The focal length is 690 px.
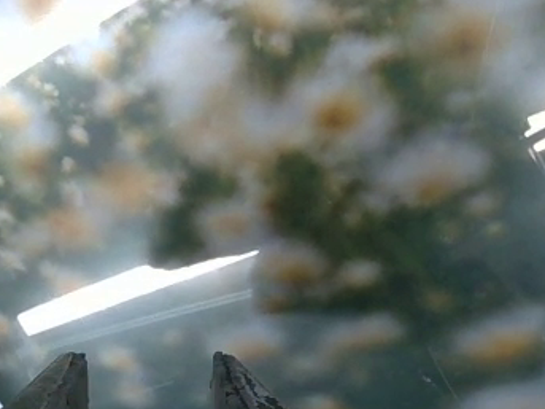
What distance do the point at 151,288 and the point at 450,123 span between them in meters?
0.078

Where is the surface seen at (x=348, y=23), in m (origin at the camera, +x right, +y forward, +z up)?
(0.013, 0.135, 0.034)

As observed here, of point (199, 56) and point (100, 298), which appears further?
point (100, 298)

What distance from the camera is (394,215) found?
150 mm

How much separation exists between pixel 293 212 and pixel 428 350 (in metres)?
0.045

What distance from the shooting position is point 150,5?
0.139 m

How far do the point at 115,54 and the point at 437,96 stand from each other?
6.5 centimetres

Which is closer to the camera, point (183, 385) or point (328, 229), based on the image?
point (328, 229)

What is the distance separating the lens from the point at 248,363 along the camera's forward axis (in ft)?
0.565

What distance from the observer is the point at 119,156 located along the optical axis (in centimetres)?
15.4

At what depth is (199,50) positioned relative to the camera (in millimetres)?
141

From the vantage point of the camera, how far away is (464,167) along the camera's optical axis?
0.143 m

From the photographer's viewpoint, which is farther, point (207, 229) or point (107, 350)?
point (107, 350)

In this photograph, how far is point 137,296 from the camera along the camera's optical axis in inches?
6.73

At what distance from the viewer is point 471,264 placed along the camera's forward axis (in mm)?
152

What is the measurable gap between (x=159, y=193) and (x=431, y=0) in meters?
0.068

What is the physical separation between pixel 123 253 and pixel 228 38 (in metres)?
0.058

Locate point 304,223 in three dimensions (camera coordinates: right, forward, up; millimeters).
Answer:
(6, 154, -4)

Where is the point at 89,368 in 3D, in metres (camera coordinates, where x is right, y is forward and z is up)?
(-0.051, 0.184, -0.045)

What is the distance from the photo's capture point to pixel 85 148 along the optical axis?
15.5cm

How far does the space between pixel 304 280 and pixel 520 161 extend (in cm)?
5.0
